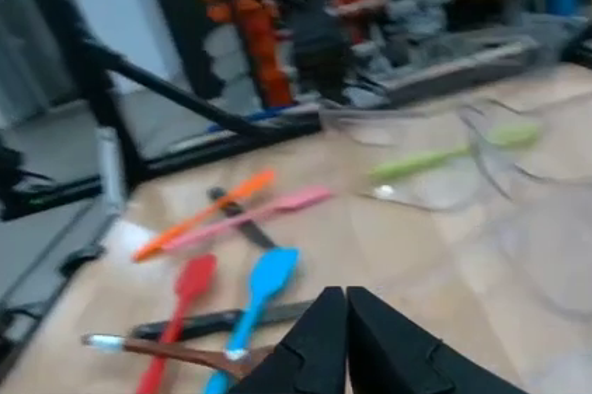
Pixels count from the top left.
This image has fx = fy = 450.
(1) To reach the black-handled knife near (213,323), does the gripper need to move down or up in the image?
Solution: down
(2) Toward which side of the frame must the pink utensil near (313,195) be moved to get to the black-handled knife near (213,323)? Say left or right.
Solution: left
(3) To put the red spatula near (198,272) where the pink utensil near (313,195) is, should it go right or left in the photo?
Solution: right
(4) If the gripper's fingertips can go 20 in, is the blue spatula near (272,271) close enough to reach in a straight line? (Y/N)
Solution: Y
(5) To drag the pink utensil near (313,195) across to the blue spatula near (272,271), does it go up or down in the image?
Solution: down
